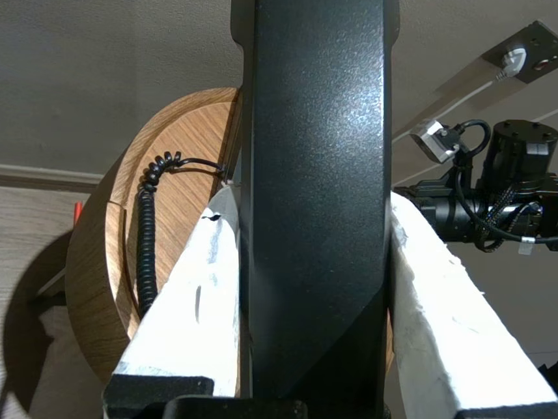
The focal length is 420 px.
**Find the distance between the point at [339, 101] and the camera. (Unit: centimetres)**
Close to 9.5 centimetres.

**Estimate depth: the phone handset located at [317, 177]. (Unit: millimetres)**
Somewhere near 96 millimetres.

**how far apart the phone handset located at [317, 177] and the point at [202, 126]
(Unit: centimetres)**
Around 38.9 centimetres.

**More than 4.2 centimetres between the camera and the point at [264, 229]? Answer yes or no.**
Yes

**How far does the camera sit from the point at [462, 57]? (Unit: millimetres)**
About 693 millimetres from the camera.

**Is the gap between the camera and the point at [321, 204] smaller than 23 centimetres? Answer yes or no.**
Yes

